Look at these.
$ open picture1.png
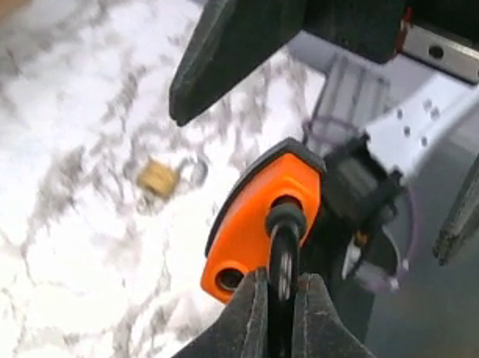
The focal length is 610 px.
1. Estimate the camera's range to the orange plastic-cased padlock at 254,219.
about 178 millimetres
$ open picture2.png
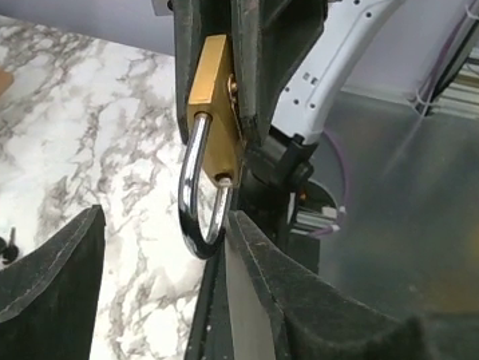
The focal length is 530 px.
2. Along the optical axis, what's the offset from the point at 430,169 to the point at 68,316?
about -727 millimetres
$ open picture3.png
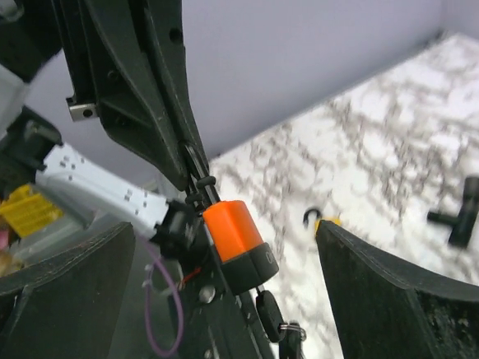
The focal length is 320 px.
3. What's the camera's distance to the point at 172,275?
about 630 millimetres
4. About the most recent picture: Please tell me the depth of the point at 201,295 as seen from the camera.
about 577 millimetres
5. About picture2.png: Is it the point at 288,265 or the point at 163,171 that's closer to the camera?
the point at 288,265
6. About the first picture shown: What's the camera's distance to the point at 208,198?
about 667 millimetres
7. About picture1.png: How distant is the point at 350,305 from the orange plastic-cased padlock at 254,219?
about 498 millimetres
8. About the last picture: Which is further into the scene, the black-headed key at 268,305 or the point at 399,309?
the black-headed key at 268,305
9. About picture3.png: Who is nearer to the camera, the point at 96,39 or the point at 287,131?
the point at 96,39
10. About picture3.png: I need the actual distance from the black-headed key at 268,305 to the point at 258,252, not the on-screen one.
about 29 millimetres
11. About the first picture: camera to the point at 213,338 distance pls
about 100 millimetres
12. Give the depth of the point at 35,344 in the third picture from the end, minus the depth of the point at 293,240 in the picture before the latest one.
-175 millimetres
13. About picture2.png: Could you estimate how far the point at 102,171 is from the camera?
about 701 millimetres
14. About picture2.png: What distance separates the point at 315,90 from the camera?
about 573 millimetres
